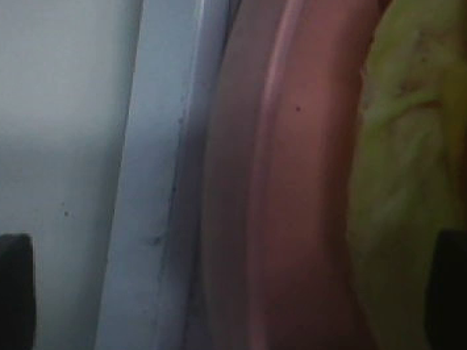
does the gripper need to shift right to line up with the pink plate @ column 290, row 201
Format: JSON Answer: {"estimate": true}
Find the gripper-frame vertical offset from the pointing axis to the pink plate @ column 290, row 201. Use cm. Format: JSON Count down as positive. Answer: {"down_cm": -0.3}
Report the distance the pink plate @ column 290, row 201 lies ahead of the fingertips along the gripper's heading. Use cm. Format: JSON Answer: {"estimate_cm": 2.4}
